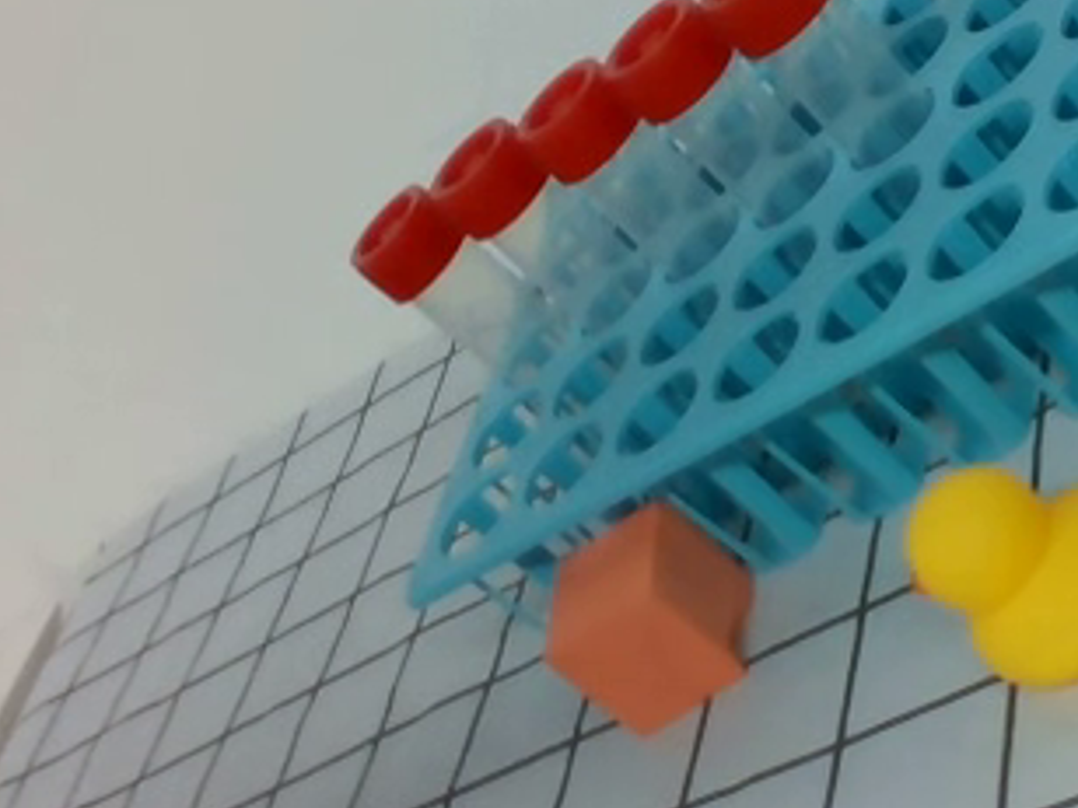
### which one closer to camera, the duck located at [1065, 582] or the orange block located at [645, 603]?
It looks like the duck is nearer.

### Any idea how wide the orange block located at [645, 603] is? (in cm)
The orange block located at [645, 603]: about 4.8 centimetres.

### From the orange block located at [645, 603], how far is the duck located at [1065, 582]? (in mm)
111 millimetres or so.

